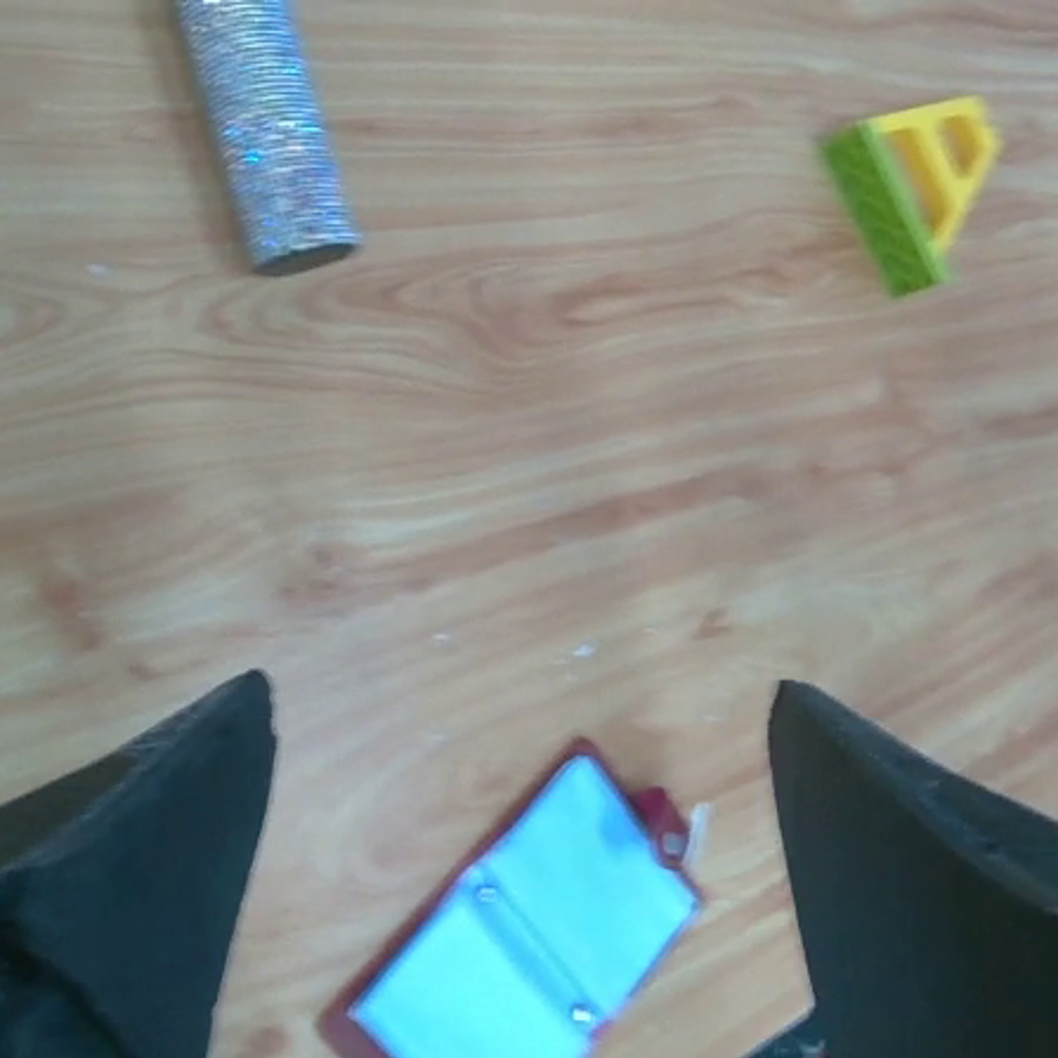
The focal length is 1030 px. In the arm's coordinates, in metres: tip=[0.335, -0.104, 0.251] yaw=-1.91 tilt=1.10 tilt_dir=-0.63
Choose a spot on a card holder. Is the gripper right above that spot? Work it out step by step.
Card holder: pixel (464, 1026)
Going straight down, the gripper lands at: (175, 697)
Error right in the image ≈ 0.116 m
Error up in the image ≈ -0.127 m
Image right, in the arm's axes = (cos(yaw), sin(yaw)) = (cos(-1.91), sin(-1.91)) = (-0.333, -0.943)
Image up, in the arm's axes = (-sin(yaw), cos(yaw)) = (0.943, -0.333)
Move = error right * image right + error up * image up = 0.116 * (-0.333, -0.943) + (-0.127) * (0.943, -0.333) = (-0.158, -0.067) m
Goal = tip + move = (0.335, -0.104) + (-0.158, -0.067) = (0.177, -0.171) m
Length of the move = sqrt((-0.158)^2 + (-0.067)^2) = 0.172 m
Lined up (within 0.02 m)? 0.172 >= 0.02, so no
